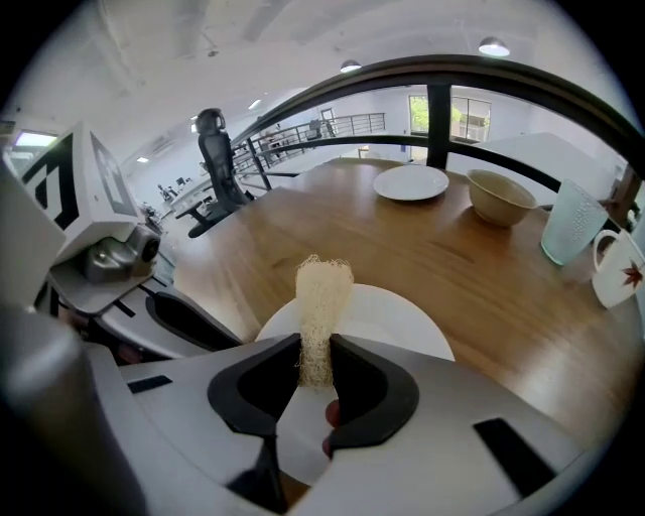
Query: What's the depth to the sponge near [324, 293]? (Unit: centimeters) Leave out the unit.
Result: 11.2
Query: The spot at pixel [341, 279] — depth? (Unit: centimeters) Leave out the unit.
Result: 11.9
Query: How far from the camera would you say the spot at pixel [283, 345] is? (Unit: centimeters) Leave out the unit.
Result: 8.5
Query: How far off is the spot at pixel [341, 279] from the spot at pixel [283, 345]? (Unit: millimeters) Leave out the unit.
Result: 63
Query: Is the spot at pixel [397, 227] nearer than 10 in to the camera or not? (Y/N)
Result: Y
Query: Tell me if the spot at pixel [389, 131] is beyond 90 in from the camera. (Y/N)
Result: Y
